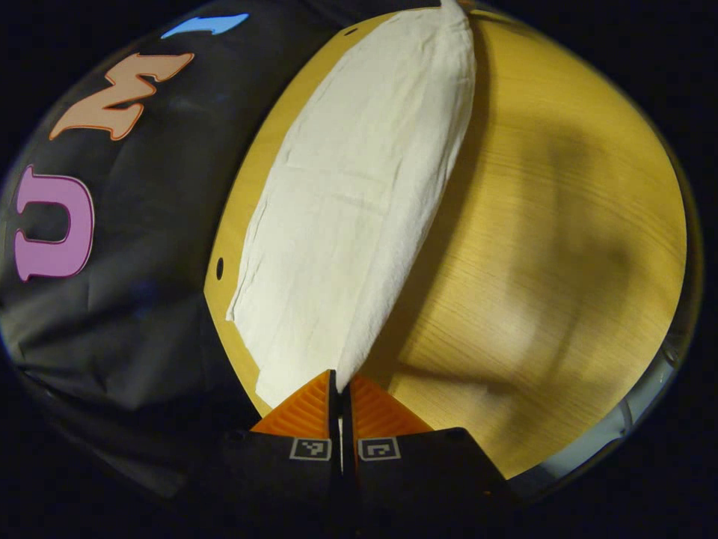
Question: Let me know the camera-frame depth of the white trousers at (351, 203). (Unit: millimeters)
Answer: That's 191 mm.

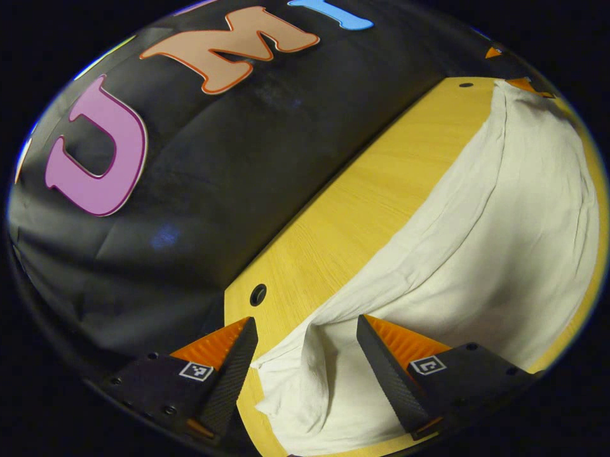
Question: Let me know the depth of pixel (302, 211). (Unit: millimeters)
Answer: That's 433 mm.

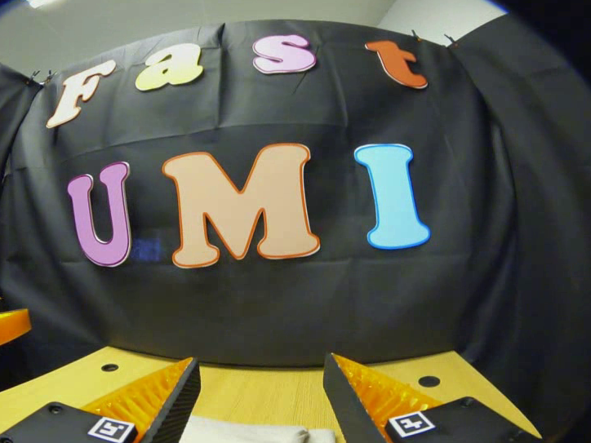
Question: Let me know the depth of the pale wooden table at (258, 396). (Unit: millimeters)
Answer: That's 459 mm.

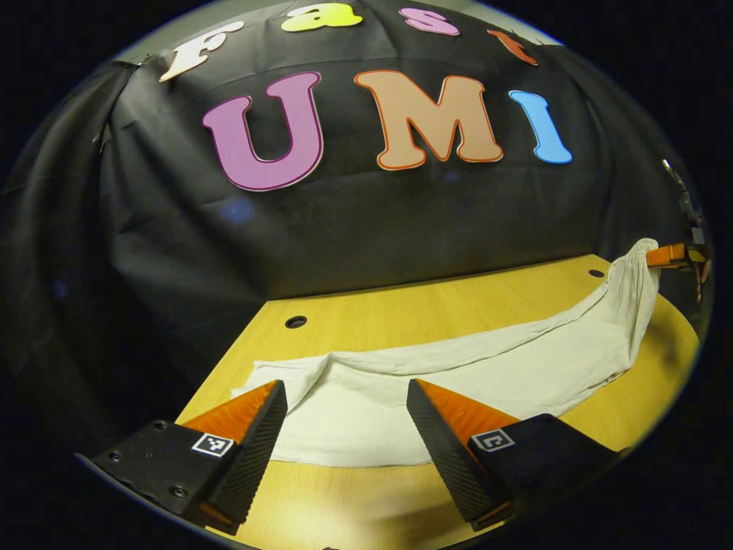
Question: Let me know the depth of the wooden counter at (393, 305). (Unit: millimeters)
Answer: That's 529 mm.

